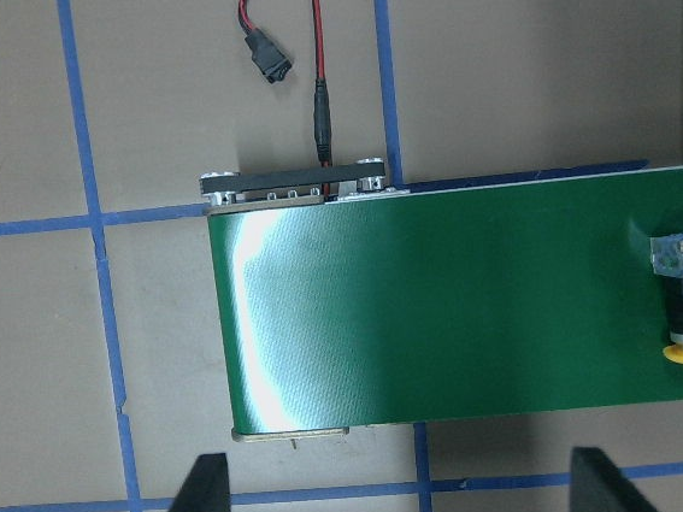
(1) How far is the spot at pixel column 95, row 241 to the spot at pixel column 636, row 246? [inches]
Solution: 15.4
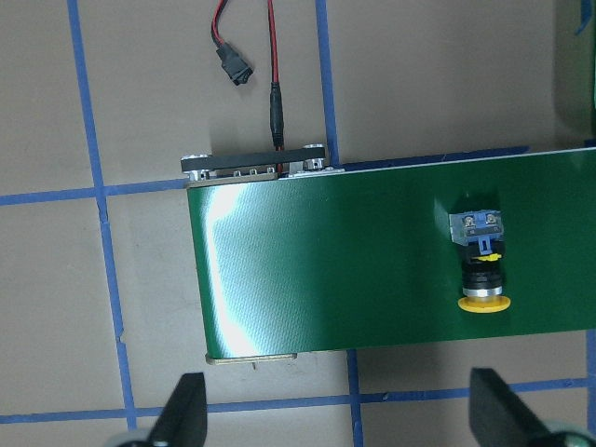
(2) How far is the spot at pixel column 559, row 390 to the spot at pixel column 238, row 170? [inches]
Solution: 15.2
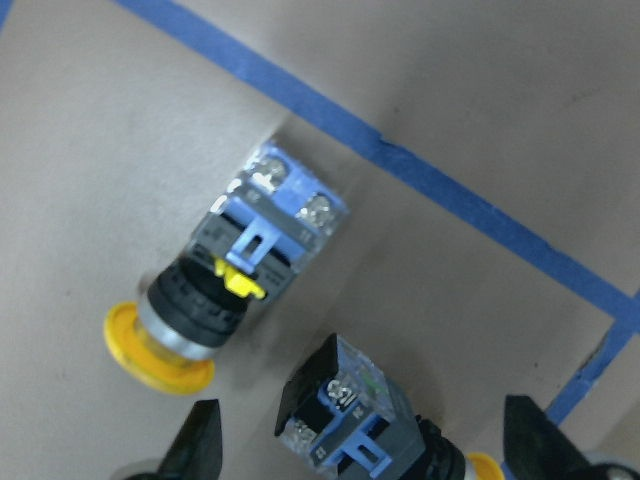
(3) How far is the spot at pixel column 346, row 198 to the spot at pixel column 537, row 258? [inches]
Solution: 2.9
